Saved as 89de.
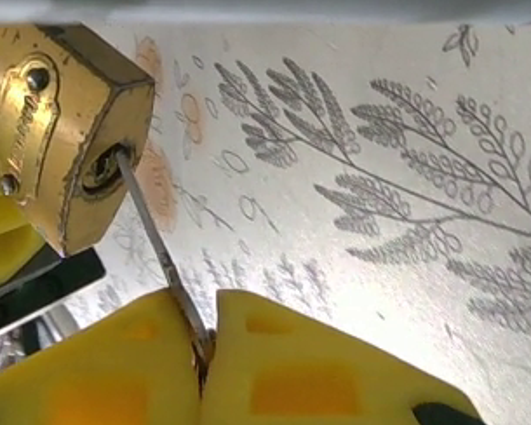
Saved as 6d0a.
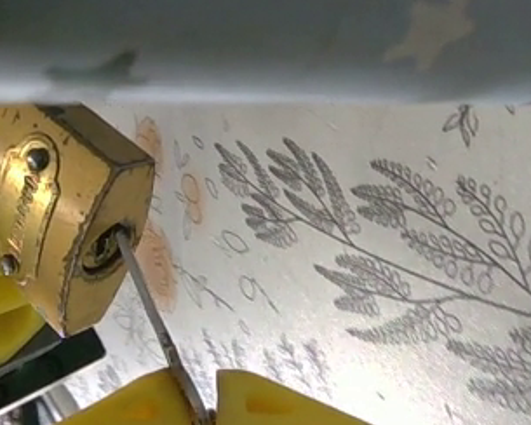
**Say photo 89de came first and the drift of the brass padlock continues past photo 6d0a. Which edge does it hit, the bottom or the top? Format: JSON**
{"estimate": "the bottom"}

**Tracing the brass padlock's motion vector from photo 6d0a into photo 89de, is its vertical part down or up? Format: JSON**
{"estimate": "up"}

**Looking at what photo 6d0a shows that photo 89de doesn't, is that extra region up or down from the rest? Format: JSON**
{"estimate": "up"}

